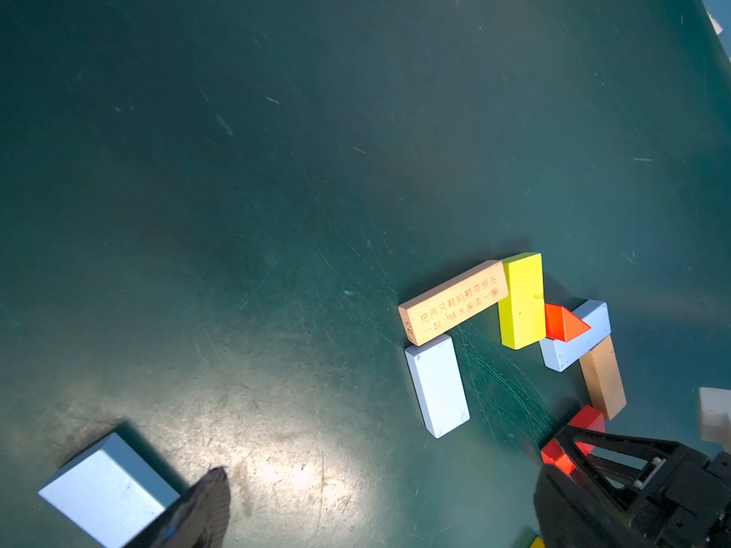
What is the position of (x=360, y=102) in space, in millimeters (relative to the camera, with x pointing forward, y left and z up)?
(173, 2, 89)

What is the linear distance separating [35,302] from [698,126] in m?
0.479

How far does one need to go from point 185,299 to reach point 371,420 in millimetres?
129

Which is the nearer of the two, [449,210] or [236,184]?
[236,184]

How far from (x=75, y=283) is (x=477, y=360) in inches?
9.12

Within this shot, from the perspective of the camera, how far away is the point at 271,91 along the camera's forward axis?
160 millimetres

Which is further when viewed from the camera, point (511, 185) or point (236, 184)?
point (511, 185)

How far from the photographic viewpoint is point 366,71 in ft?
0.563

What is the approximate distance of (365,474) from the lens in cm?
20.3

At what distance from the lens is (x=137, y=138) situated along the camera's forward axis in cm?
14.7

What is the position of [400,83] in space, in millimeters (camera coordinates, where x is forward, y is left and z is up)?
(178, -21, 103)

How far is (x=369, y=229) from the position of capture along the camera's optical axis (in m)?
0.183

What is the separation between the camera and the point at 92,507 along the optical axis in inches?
5.83

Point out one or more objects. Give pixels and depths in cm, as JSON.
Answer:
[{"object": "plain tan bar", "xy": [603, 377], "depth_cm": 24.1}]

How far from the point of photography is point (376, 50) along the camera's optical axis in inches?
6.77

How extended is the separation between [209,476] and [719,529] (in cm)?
25.4

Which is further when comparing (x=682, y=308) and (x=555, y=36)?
(x=682, y=308)

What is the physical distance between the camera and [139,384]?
6.25 inches
